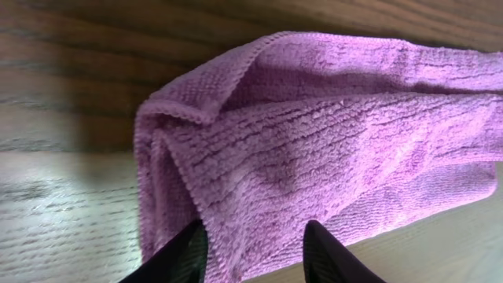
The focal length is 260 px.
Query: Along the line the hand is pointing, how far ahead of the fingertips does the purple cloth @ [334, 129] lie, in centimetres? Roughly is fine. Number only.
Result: 4
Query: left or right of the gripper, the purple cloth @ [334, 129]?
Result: right
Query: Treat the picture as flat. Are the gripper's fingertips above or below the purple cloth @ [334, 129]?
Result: below
